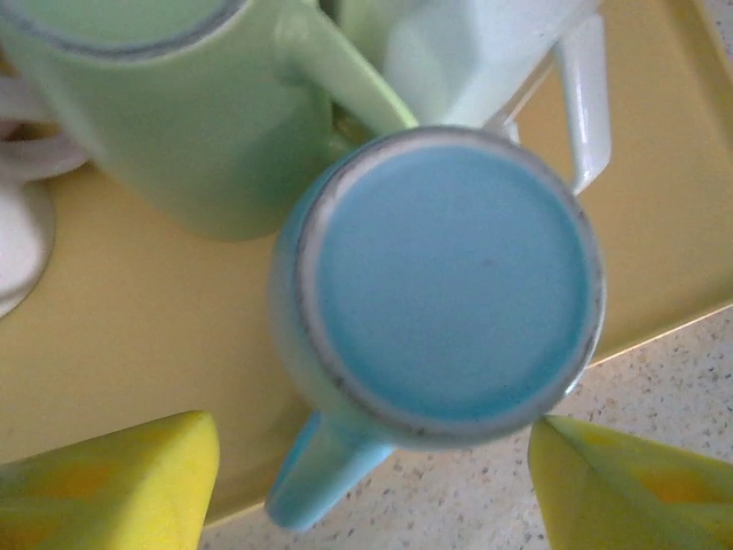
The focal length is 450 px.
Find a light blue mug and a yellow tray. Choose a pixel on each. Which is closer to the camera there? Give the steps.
Light blue mug: pixel (439, 283), depth ≈ 7.9 cm
Yellow tray: pixel (141, 327), depth ≈ 17.2 cm
Depths: 7.9 < 17.2
Answer: light blue mug
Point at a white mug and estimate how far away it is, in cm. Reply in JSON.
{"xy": [456, 57], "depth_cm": 11.3}
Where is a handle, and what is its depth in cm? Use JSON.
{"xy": [329, 457], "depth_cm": 9.0}
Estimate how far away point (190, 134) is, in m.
0.101
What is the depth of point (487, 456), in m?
0.182
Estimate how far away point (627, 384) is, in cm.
19.0
